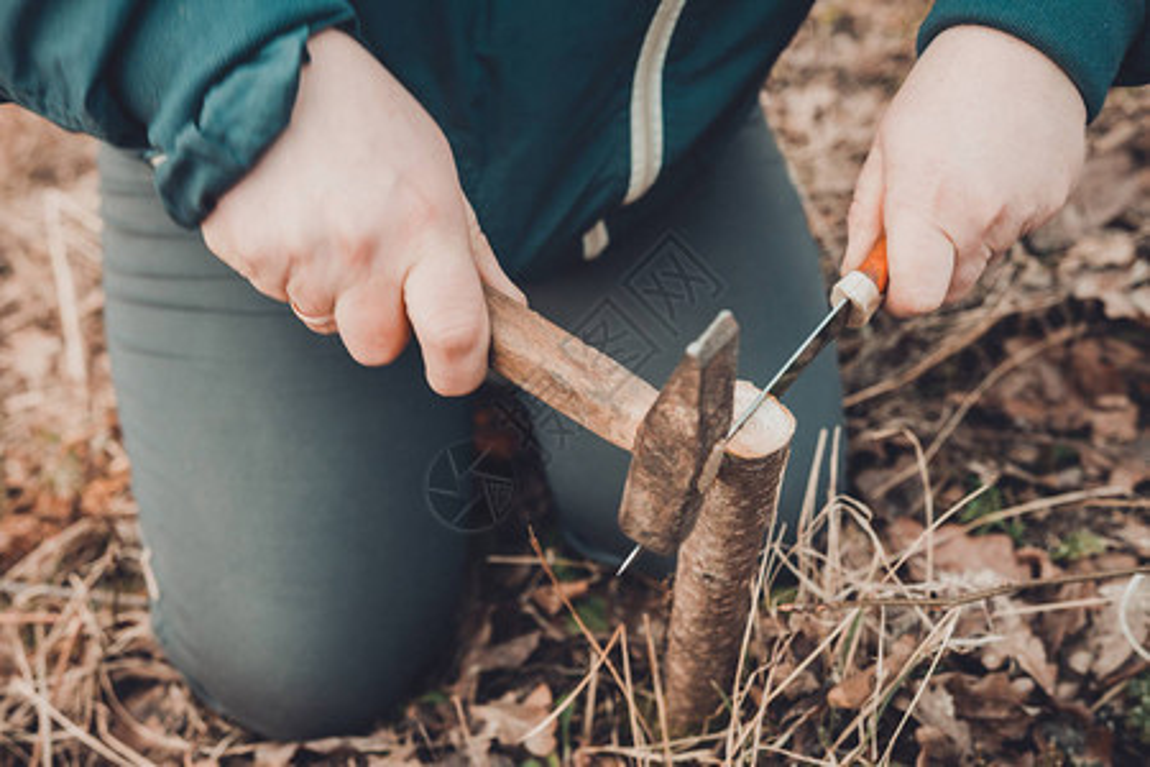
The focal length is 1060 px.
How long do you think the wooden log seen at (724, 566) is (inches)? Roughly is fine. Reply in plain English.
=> 7 in, roughly.
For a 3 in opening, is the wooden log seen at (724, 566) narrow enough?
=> Yes
